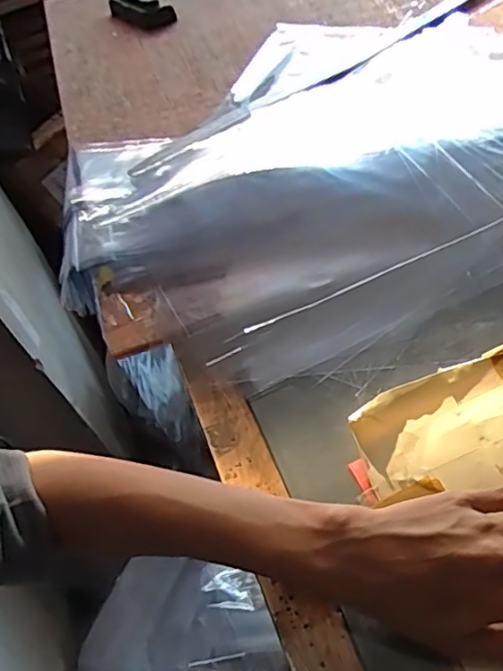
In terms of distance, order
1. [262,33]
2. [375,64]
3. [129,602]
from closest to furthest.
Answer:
[375,64]
[262,33]
[129,602]

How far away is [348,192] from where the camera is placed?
0.515 metres

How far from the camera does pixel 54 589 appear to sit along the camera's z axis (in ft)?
3.744

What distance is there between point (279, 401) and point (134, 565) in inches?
36.42

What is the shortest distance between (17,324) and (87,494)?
72.1cm

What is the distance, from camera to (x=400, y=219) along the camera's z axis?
480 mm

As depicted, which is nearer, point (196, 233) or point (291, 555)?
point (291, 555)

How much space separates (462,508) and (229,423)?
17.8 centimetres

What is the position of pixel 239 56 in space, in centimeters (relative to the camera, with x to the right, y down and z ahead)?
(-0.1, -33.4, 75.1)

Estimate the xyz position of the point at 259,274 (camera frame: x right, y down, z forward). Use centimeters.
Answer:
(1.2, -4.4, 45.8)

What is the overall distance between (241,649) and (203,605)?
119 mm

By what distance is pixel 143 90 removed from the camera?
28.31 inches

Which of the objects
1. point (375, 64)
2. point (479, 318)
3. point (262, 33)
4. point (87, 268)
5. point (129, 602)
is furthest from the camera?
point (129, 602)

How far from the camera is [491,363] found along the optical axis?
380 millimetres

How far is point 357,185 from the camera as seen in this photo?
51.7 cm

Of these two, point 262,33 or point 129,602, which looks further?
point 129,602

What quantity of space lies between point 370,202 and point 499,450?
0.254 metres

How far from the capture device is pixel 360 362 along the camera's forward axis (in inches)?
16.15

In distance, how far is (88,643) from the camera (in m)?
1.116

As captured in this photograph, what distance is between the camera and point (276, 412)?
0.400 meters

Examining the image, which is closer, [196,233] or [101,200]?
[196,233]

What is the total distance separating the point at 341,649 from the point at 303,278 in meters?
0.271

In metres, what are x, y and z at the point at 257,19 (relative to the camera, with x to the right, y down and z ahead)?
(0.022, -0.411, 0.812)
